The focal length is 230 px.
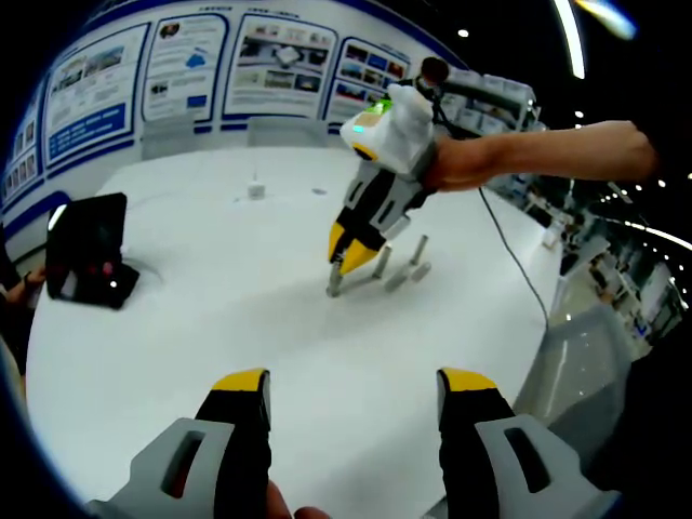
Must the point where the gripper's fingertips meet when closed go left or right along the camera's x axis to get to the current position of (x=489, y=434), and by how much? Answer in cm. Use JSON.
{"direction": "right", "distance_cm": 4.0}

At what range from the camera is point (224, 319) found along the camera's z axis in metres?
0.227

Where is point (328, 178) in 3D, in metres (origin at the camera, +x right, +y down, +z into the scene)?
(-0.066, -0.262, 0.665)

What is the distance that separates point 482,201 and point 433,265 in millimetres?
910

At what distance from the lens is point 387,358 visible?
24.0 centimetres

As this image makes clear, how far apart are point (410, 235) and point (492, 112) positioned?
3.715 meters

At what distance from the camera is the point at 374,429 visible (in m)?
0.172

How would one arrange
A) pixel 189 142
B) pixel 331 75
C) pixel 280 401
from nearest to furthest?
1. pixel 280 401
2. pixel 189 142
3. pixel 331 75

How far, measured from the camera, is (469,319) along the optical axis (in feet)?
1.044

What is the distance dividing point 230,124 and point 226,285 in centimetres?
197.2

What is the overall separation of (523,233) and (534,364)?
2.767ft

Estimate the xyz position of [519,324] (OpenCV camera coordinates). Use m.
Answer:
(0.315, 0.111, 0.332)

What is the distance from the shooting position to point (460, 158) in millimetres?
194

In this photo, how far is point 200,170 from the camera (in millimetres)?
558

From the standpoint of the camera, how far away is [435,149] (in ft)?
0.632

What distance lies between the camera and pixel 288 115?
1.764m

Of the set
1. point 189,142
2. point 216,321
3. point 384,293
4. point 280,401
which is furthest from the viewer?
point 189,142

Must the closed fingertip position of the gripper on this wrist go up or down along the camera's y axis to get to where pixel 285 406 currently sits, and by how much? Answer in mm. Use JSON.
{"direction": "down", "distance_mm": 69}

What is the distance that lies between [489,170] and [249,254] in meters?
0.336

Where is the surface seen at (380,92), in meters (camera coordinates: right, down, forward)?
(0.340, -1.947, 2.043)

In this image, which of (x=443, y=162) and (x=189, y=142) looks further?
(x=189, y=142)

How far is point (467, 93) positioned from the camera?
1.938 m

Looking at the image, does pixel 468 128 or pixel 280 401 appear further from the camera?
pixel 468 128

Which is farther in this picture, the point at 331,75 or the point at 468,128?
the point at 468,128

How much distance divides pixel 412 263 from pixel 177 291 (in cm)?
37.3

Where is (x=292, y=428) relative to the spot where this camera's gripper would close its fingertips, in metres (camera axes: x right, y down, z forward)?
(-0.053, 0.084, 0.043)

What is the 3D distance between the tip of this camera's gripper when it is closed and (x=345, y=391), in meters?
0.106
